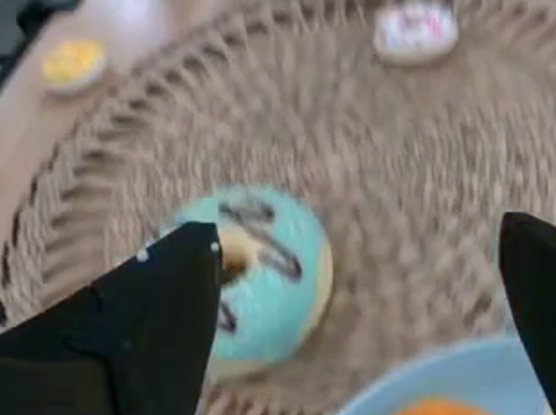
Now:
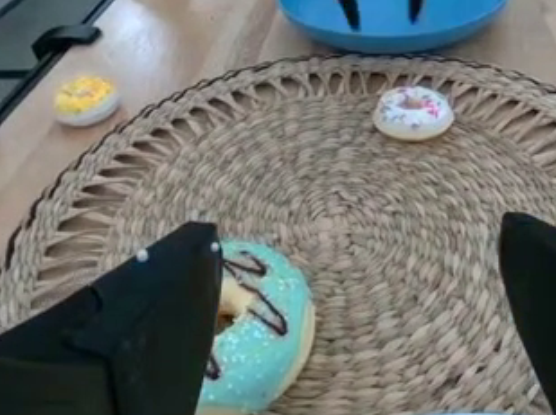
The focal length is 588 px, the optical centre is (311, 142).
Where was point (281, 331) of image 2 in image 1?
[296, 276]
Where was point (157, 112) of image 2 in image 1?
[150, 69]
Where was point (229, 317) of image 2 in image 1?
[240, 268]
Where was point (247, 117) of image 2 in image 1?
[242, 62]
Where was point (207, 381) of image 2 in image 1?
[222, 337]
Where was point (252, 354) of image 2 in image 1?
[268, 303]
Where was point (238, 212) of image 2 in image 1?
[242, 159]
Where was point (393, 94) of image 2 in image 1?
[392, 17]
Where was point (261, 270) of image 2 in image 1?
[270, 216]
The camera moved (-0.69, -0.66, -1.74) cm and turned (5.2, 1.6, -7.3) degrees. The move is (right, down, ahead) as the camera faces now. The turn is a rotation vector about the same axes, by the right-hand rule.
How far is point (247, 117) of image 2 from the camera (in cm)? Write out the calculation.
In image 1: (242, 62)
Lens distortion: small
With the camera's turn undone = (242, 62) rotated by (-5.2, -1.6, 7.3) degrees = (233, 106)
Disparity in x = 233 - 247 = -14 px
Pixels from centre = 233 - 311 = -78 px
Depth = (focal length * move right - pixels from centre * move ahead) / disparity = (588 * (-0.69) - (-78) * (-1.74)) / (-14) = (-405.72 - 135.72) / (-14) = -541.44 / (-14) = 38.7 cm
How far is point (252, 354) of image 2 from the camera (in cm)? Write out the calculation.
In image 1: (268, 303)
Lens distortion: small
With the camera's turn undone = (268, 303) rotated by (-5.2, -1.6, 7.3) degrees = (226, 354)
Disparity in x = 226 - 252 = -26 px
Pixels from centre = 226 - 311 = -85 px
Depth = (focal length * move right - pixels from centre * move ahead) / disparity = (588 * (-0.69) - (-85) * (-1.74)) / (-26) = (-405.72 - 147.9) / (-26) = -553.62 / (-26) = 21.3 cm
